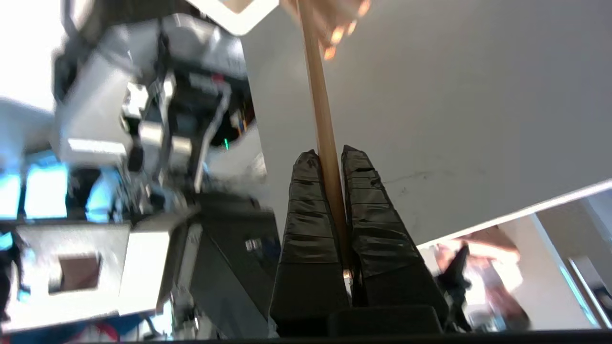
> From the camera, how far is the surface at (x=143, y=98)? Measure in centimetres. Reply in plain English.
Depth: 80.3 cm.
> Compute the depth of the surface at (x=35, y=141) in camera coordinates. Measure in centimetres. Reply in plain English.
Around 116.4 cm.
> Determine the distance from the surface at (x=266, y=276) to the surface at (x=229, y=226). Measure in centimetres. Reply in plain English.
Just about 12.7 cm.
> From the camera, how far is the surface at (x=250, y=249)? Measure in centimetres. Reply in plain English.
It's roughly 47.5 cm from the lens.
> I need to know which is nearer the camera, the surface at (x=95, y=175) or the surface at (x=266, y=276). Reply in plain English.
The surface at (x=266, y=276).
